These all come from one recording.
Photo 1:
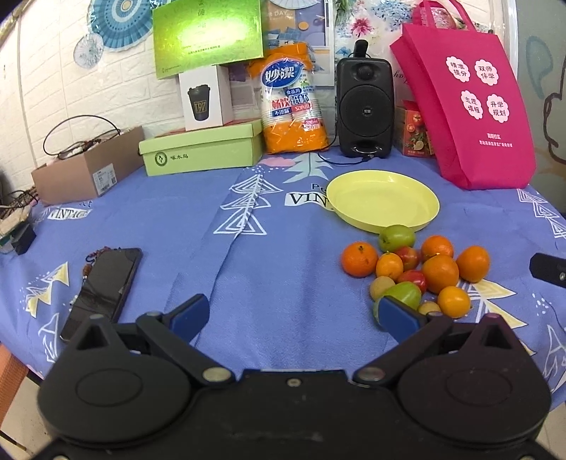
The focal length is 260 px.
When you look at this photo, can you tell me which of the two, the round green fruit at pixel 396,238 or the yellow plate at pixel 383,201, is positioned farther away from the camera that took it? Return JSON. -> {"estimate": "yellow plate"}
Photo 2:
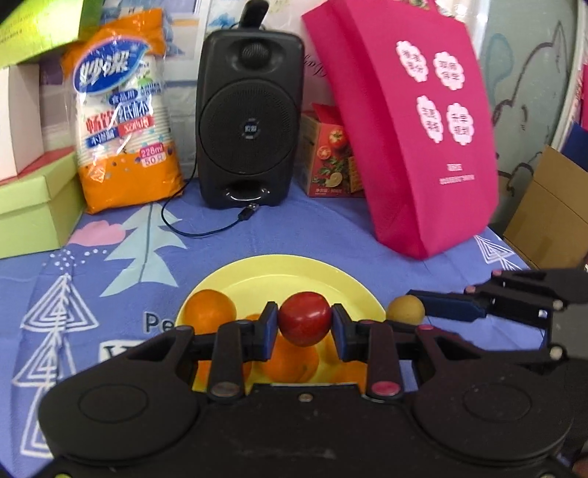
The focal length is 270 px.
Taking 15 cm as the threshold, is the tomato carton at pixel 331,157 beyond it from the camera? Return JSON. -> {"estimate": true}
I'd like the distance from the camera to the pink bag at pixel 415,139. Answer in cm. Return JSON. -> {"estimate_cm": 29.8}
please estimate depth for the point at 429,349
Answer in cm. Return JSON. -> {"estimate_cm": 7.9}
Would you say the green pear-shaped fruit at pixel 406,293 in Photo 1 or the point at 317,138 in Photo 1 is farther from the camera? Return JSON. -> {"estimate": "point at 317,138 in Photo 1"}
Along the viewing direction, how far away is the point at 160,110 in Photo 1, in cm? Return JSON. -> {"estimate_cm": 62.6}
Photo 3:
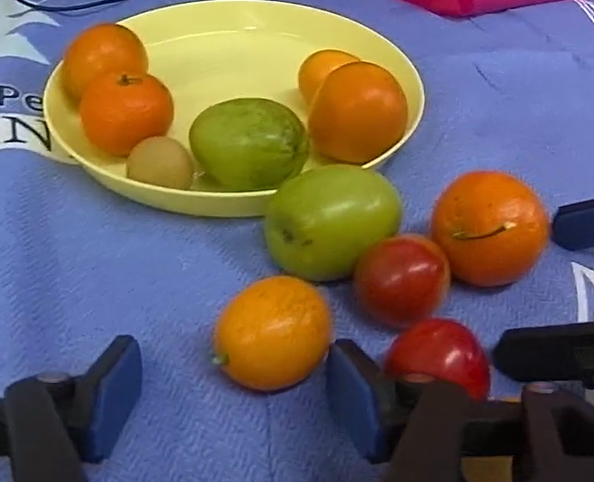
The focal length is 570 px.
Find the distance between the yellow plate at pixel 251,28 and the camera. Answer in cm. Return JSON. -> {"estimate_cm": 32.7}
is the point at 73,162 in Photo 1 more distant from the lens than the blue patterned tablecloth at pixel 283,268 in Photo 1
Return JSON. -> {"estimate": true}
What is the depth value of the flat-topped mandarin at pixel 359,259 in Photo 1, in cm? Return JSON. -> {"estimate_cm": 27.2}
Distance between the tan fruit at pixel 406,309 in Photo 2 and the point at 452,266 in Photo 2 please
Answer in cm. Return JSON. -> {"estimate_cm": 22.7}
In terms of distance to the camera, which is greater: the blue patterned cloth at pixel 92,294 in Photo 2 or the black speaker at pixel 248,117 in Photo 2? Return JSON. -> {"estimate": "black speaker"}
